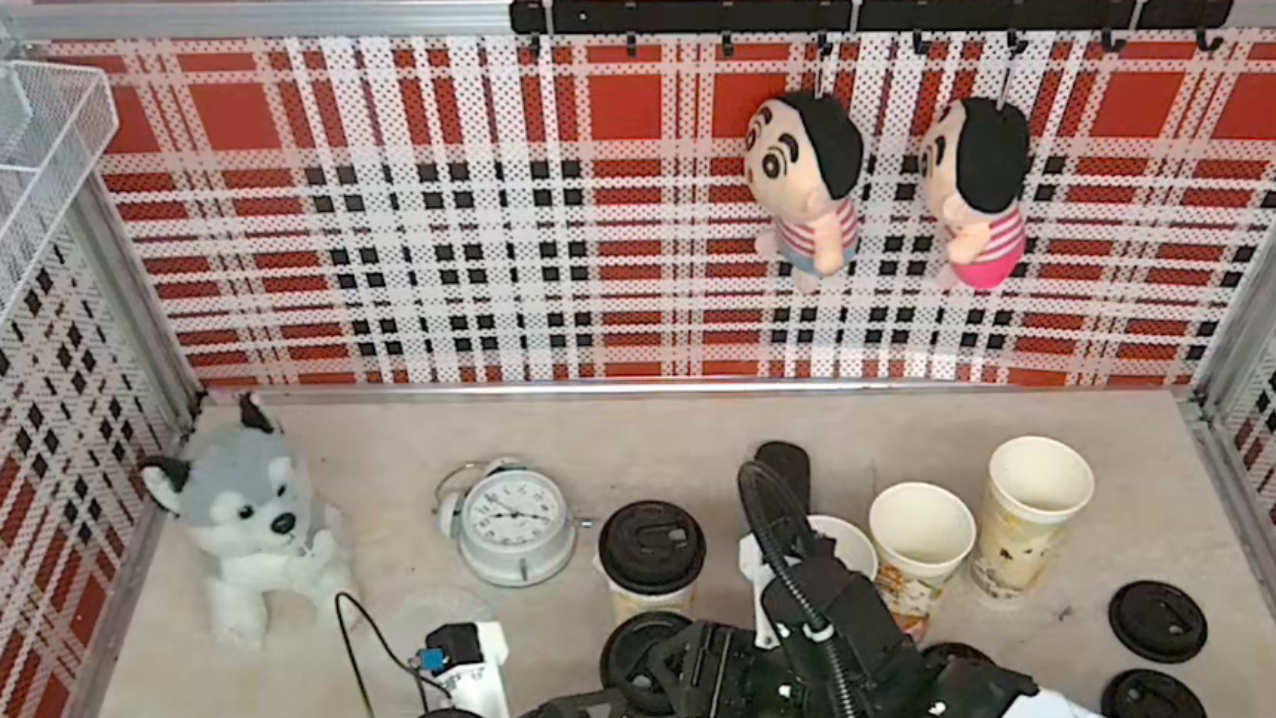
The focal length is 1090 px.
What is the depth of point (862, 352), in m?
1.273
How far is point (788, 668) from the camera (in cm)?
65.0
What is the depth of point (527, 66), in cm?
97.3
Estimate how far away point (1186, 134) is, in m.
1.036
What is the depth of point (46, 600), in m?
1.012
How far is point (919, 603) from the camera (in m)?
0.928
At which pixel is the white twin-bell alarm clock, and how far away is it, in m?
(508, 524), 1.070 m
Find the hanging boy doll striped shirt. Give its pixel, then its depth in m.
(807, 155), 0.925 m
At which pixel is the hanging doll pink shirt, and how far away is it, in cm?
(975, 174), 95.9 cm
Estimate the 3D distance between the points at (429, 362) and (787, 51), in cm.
54.1
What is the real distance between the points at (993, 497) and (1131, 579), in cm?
24.7
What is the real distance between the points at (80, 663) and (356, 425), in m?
0.383
